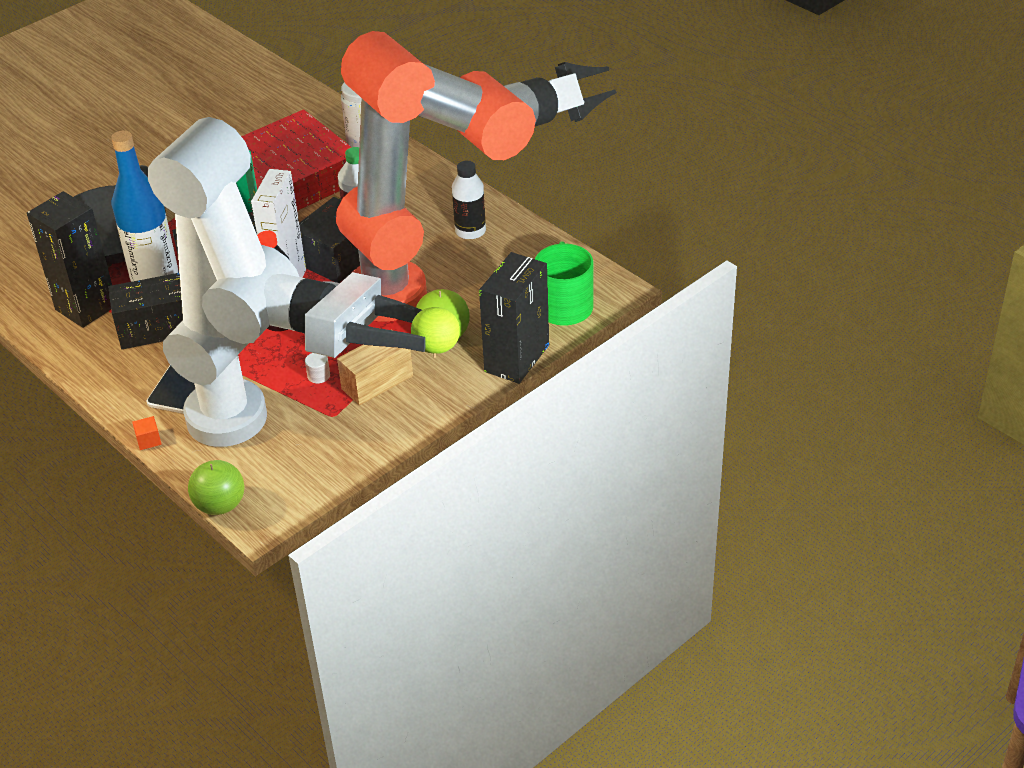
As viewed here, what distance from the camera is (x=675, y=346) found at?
2.428 m

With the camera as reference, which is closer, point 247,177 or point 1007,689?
point 247,177

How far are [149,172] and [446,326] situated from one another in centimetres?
41.9

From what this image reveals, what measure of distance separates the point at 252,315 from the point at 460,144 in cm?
213.2

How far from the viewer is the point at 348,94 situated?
278.5 cm

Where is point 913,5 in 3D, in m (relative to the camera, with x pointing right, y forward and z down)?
(1.115, 4.560, -1.051)

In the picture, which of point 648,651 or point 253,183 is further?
point 648,651

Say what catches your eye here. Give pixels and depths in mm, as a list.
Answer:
- bottle [140,217]: 2482 mm
- box [72,258]: 2493 mm

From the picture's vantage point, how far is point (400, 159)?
2.404m

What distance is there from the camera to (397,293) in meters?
2.554

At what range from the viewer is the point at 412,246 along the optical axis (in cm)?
249.6

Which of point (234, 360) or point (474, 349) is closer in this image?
point (234, 360)

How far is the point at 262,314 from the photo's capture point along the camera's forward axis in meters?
2.096

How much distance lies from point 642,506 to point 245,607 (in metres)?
0.875

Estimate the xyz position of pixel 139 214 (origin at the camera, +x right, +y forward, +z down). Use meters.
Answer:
(-0.562, 2.479, -0.256)

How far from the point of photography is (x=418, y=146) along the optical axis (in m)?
2.906

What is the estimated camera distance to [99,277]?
8.377 ft

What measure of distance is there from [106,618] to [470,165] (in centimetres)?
113.0
